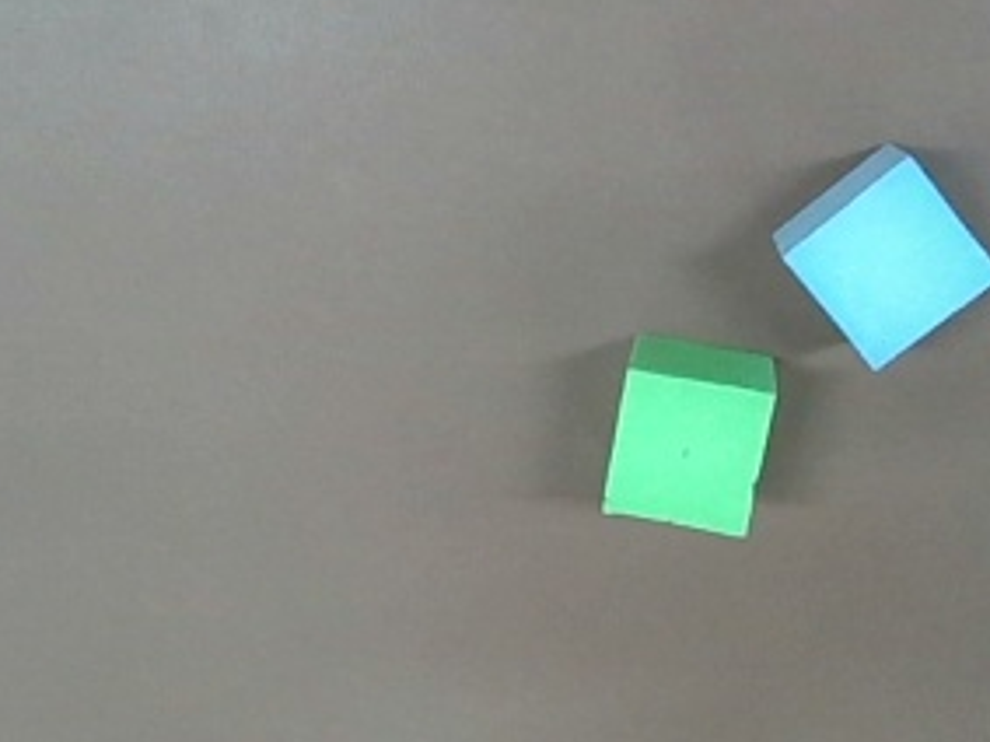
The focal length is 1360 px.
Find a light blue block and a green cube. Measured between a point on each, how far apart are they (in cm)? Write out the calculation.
Light blue block: pixel (883, 253), depth: about 51.8 cm
Green cube: pixel (697, 400), depth: about 53.7 cm
Offset across the image: about 8.9 cm
Depth offset = 53.7 - 51.8 = 1.9 cm
Total distance = sqrt(offset across the image^2 + depth offset^2) = sqrt(8.9^2 + 1.9^2) = 9.1 cm
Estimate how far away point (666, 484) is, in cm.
54.6
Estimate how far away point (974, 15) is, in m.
0.55
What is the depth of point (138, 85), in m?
0.59
